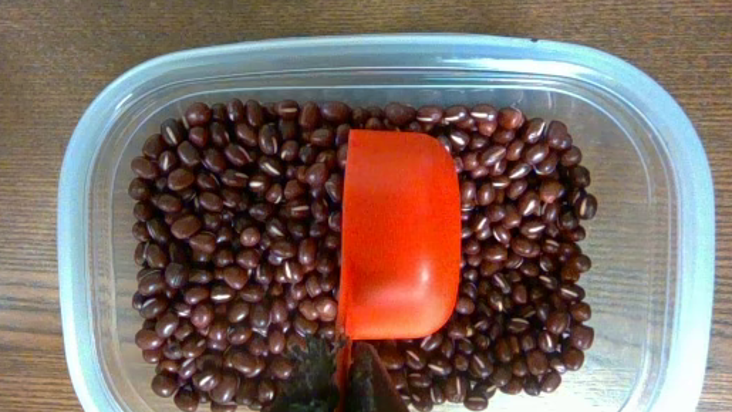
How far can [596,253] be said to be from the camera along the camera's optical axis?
0.598 feet

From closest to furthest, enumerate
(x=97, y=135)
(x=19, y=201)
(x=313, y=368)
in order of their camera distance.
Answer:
(x=313, y=368), (x=97, y=135), (x=19, y=201)

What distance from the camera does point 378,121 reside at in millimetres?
133

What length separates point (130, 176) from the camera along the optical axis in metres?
0.127

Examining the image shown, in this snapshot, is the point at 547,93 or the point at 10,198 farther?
the point at 10,198

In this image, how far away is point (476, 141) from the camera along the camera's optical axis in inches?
5.39

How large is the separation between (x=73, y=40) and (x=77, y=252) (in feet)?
0.391

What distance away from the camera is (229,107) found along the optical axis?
5.02 inches

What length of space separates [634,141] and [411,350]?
0.085 m

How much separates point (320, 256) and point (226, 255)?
0.028 m

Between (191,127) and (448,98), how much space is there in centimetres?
7.4

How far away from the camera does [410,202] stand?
111 mm

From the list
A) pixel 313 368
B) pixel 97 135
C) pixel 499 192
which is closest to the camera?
pixel 313 368

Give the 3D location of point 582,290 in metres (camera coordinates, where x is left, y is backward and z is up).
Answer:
(-0.067, -0.147, -0.026)

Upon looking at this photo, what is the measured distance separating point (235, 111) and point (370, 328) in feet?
0.227

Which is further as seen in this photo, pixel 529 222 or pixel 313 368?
pixel 529 222

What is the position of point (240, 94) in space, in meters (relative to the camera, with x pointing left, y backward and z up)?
(0.034, -0.125, 0.031)

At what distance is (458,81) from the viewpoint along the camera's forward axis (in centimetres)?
11.7

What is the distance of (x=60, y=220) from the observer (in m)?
0.115

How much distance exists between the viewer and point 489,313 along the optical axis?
0.476 feet

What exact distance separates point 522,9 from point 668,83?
62mm

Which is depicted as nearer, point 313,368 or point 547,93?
point 313,368

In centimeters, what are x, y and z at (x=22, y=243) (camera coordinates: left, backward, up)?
(15.2, -19.6, -1.7)
